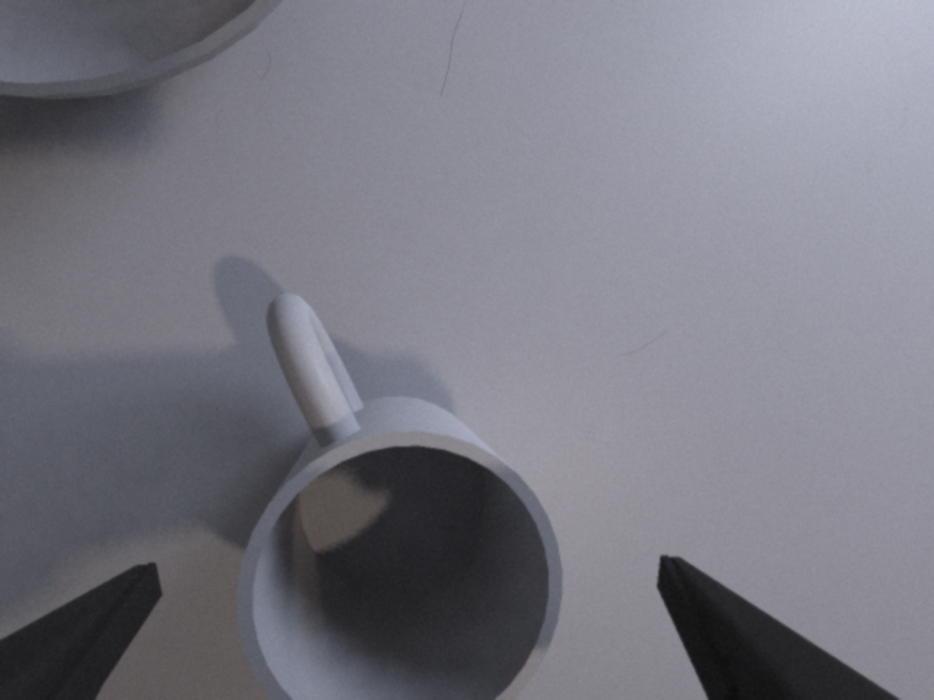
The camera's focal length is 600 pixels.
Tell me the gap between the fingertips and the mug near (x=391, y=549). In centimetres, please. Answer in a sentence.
Right now, the mug near (x=391, y=549) is 8.5 cm from the gripper tips.
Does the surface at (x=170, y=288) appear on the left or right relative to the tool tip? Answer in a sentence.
The lateral correction needed for the surface at (x=170, y=288) is to the left.
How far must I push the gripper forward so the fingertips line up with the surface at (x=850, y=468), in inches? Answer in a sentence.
Looking down the gripper's axis, the fingertips are behind the surface at (x=850, y=468) by 4.0 in.
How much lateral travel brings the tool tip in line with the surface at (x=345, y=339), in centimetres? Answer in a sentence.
I need to move sideways to line up with the surface at (x=345, y=339), and the move is 2.8 cm left.
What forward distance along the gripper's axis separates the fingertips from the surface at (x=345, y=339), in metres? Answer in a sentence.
In the pointing direction, the distance still to close between the jaws and the surface at (x=345, y=339) is 0.093 m.
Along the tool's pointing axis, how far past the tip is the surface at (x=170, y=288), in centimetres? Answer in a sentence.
Along the tool axis, the surface at (x=170, y=288) sits beyond the tool tip by 9.0 cm.
